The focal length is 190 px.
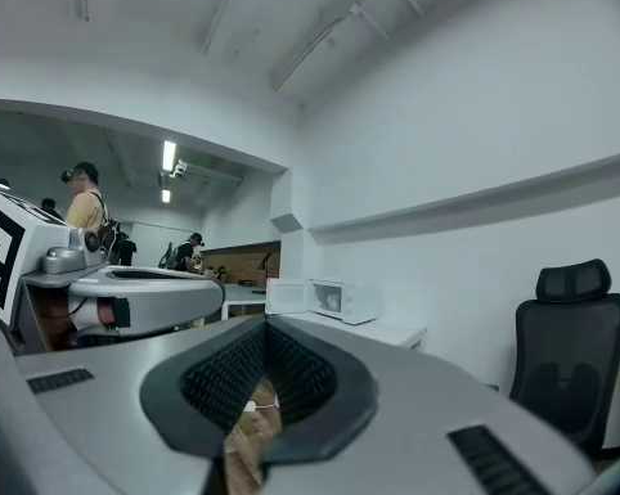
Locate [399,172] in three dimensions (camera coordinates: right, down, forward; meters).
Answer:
(0.628, -0.491, 1.254)

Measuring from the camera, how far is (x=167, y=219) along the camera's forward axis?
4.777 meters

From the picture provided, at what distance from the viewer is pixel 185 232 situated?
5162 mm

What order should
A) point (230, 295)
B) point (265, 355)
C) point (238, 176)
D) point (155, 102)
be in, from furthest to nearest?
point (238, 176) → point (230, 295) → point (155, 102) → point (265, 355)

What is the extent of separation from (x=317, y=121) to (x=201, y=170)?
2515 mm

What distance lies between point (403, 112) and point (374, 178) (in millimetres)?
549

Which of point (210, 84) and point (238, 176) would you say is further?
point (238, 176)

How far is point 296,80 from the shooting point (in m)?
1.794

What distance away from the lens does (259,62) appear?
1.635 meters

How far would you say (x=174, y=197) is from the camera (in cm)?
480.1

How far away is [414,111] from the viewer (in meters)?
1.145

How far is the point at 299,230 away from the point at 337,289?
791mm

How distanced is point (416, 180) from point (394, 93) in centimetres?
78.8

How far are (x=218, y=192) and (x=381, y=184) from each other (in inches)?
180.63

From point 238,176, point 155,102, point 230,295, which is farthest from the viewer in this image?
point 238,176

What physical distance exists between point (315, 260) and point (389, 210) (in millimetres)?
915

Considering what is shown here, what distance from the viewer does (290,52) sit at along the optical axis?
5.068ft

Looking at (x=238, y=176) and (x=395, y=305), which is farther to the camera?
(x=238, y=176)

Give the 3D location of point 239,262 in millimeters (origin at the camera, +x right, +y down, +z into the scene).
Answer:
(-1330, 319, 3574)

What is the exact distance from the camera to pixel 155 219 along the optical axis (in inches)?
178.70

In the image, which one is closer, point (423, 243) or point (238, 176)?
point (423, 243)

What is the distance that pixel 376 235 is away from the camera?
5.065 ft

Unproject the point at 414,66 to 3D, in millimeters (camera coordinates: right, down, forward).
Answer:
(904, -1352, 1088)
